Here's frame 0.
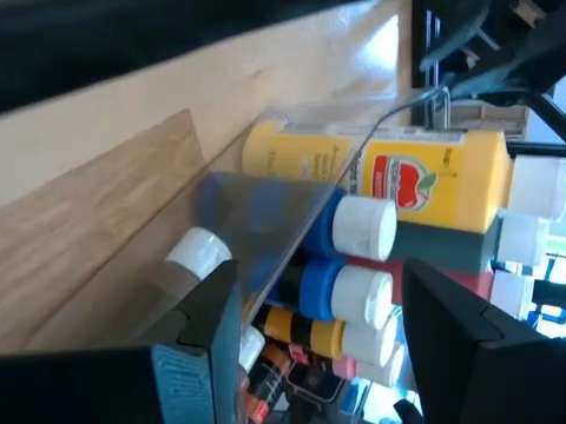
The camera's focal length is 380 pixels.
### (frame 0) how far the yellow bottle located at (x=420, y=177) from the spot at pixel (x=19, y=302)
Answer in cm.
18.1

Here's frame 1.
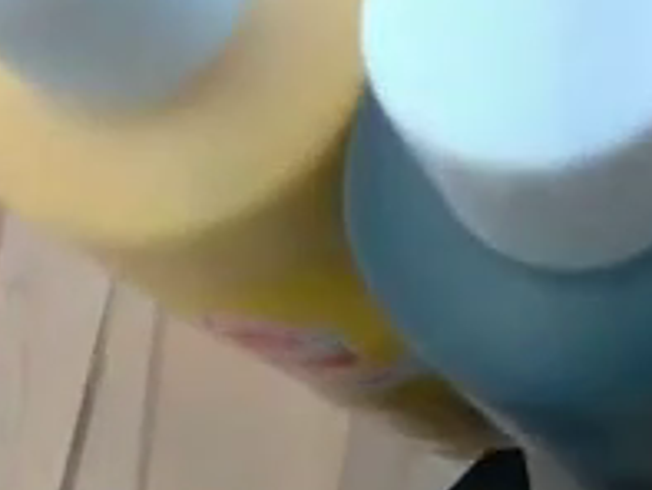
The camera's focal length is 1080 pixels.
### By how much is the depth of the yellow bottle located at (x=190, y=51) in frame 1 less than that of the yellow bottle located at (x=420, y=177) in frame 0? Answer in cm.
7.8

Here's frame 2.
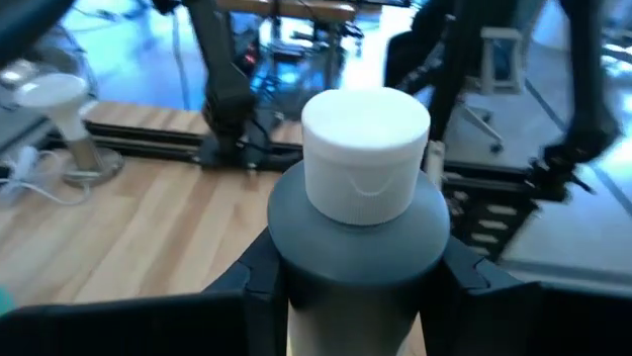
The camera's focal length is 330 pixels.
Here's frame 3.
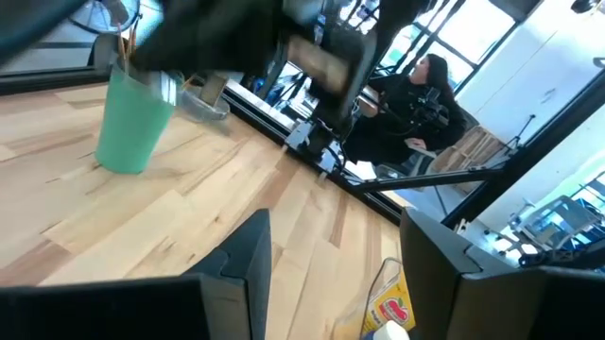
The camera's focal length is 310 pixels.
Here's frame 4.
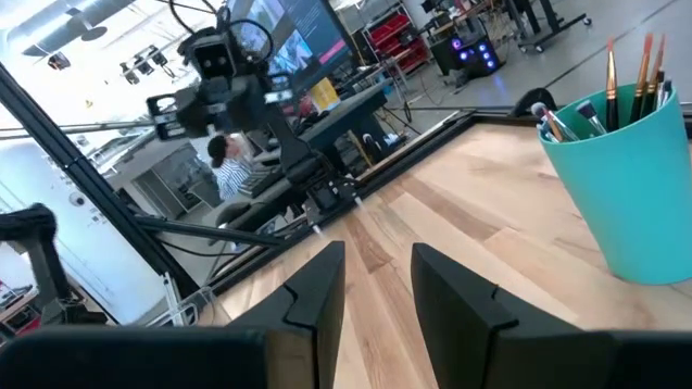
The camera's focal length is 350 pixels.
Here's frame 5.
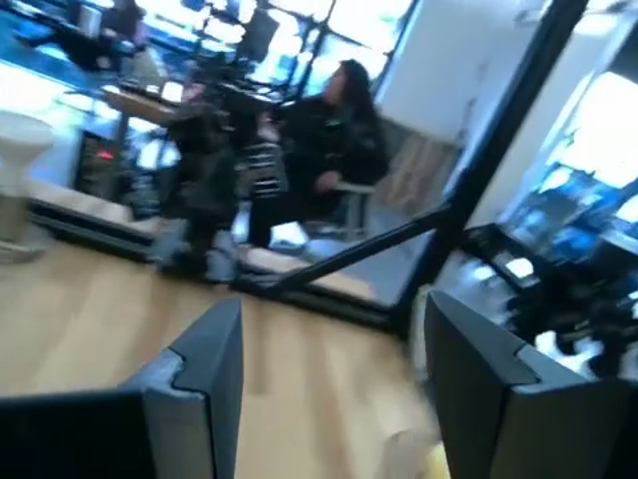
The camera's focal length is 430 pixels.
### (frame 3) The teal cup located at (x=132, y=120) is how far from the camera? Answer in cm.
34.7

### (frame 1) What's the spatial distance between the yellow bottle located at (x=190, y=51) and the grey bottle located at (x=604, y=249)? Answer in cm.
4.5

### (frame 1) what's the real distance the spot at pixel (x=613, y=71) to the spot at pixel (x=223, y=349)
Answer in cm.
20.3

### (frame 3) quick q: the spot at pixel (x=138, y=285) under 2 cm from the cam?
no

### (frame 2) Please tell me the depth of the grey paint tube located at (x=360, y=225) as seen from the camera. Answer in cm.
7.6

